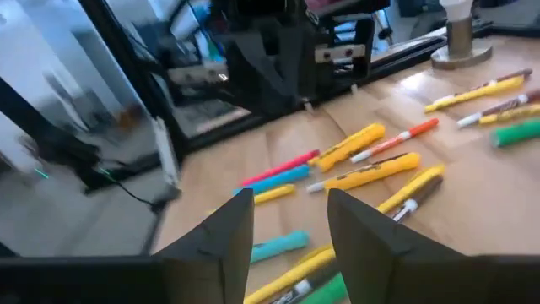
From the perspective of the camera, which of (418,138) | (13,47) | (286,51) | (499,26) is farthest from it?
(13,47)

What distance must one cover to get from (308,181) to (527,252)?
0.23 meters

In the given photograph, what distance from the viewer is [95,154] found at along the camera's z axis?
66.0cm

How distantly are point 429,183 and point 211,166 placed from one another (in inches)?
15.32

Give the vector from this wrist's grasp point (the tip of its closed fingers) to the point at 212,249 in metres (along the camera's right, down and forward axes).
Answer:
(-0.023, 0.002, -0.049)

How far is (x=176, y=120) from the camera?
2.030ft

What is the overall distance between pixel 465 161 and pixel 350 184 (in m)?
0.13

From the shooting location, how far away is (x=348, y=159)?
40.0 cm

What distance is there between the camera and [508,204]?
0.25 meters

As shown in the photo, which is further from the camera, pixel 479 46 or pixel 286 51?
pixel 479 46

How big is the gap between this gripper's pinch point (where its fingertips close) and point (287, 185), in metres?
0.28

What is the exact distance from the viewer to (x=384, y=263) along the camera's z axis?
66 mm

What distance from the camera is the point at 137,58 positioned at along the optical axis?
544mm

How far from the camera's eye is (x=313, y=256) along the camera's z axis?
10.74 inches

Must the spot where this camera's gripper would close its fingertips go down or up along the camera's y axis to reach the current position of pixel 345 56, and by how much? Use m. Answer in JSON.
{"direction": "up", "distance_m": 0.107}

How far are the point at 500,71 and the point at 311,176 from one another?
0.36 metres

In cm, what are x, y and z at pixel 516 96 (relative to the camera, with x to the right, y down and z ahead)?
(33.6, -7.8, 36.7)

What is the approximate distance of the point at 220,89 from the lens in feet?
0.79

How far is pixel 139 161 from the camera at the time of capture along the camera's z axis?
685 mm

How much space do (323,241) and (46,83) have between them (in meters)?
4.83

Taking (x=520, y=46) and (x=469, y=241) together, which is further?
(x=520, y=46)

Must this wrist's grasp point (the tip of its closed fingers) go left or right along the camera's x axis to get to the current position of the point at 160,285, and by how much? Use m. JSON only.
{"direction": "left", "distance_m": 0.025}

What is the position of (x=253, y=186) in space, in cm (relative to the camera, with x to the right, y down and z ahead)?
(-2.1, 4.7, 40.5)

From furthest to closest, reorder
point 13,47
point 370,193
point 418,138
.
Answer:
point 13,47, point 418,138, point 370,193

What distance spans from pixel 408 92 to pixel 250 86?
399 mm

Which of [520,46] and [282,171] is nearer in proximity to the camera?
[282,171]

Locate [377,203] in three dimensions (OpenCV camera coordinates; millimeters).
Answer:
(124, 55, 310)
